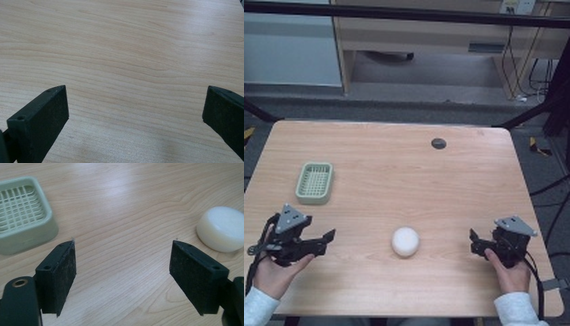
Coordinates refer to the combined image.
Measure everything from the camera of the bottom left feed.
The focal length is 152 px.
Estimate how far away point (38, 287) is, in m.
0.07
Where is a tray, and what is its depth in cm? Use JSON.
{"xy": [16, 213], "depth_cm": 21.7}
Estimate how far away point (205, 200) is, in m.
0.29
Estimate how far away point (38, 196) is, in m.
0.23
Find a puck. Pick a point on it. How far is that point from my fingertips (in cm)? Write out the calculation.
Where the fingertips would meet: pixel (119, 252), depth: about 11.4 cm
Puck: pixel (226, 228), depth: about 19.8 cm
Forward = object depth - fingertip depth = 19.8 - 11.4 = 8.4 cm
Right of the fingertips: about 14.7 cm
Down from the fingertips: about -2.6 cm
Total distance = sqrt(forward^2 + right^2 + down^2) = sqrt(8.4^2 + 14.7^2 + (-2.6)^2) = 17.1 cm
